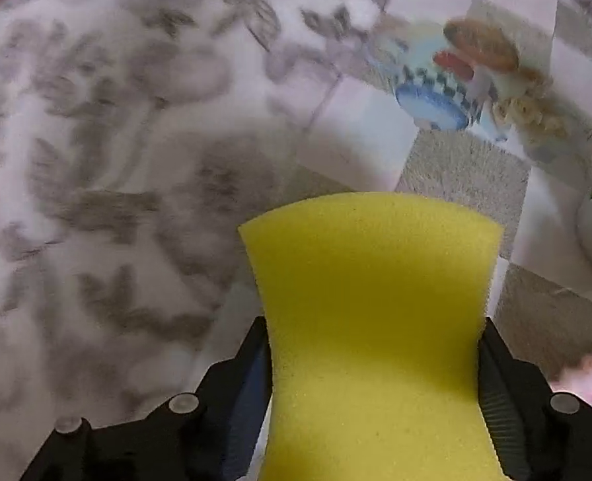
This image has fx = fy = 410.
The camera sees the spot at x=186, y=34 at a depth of 0.21 m.
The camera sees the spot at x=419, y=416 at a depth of 0.10 m.
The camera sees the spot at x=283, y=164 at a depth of 0.19 m.
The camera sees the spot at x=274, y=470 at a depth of 0.10 m.
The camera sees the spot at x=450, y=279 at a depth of 0.10 m.
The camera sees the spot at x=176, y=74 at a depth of 0.21 m.
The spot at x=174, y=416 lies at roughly 0.08 m from the camera.
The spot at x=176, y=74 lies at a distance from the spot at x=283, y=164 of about 0.08 m.
